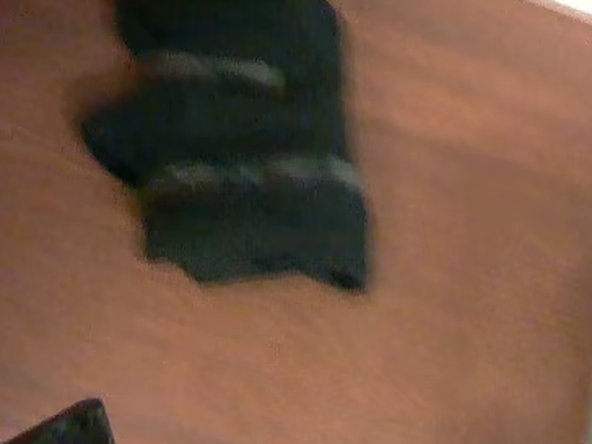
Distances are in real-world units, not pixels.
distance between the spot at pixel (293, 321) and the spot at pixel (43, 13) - 27.5 centimeters.
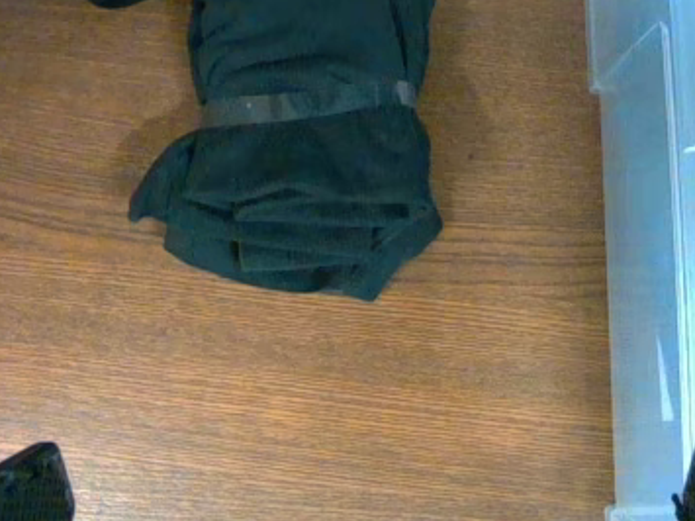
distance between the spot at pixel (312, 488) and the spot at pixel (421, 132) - 17.9 centimeters.
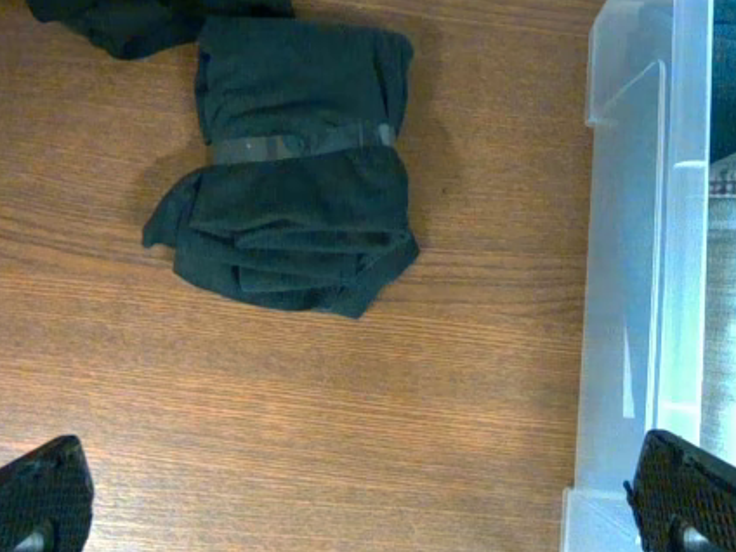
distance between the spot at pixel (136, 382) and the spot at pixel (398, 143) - 20.3 centimeters.
